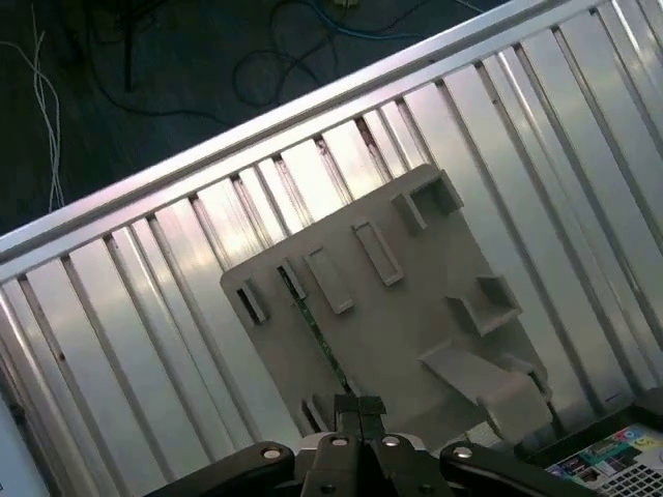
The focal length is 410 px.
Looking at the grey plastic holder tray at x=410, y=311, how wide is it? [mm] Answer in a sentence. The breadth of the grey plastic holder tray at x=410, y=311 is about 201 millimeters.
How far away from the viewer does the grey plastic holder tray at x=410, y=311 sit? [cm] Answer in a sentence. From the lens, the grey plastic holder tray at x=410, y=311 is about 34.6 centimeters away.
